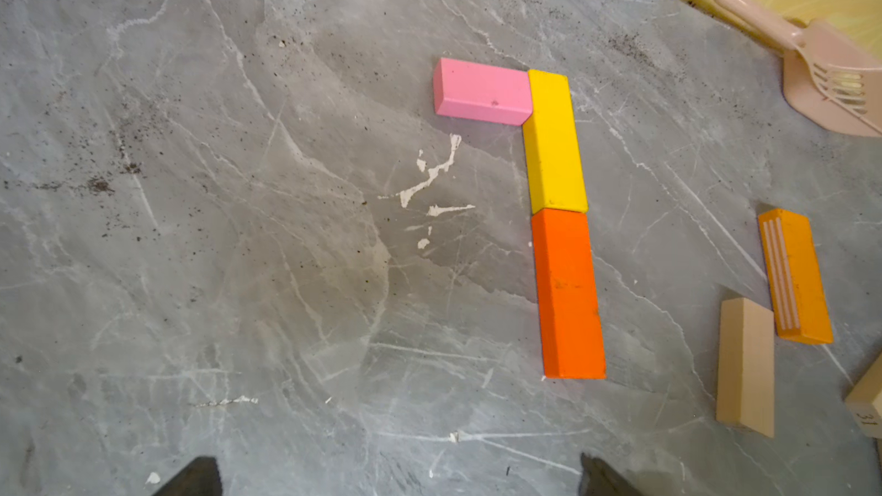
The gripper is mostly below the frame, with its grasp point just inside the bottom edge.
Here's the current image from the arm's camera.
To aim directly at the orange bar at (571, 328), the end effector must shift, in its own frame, down.
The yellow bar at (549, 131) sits 21 cm from the gripper's fingertips.
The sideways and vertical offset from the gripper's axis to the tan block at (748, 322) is 22 cm right and 5 cm down.
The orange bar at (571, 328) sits 14 cm from the gripper's fingertips.
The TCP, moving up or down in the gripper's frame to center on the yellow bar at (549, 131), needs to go 6 cm up.
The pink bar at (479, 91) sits 21 cm from the gripper's fingertips.
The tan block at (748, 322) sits 26 cm from the gripper's fingertips.
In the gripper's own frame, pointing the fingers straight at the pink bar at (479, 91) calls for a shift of 5 cm right and 8 cm up.
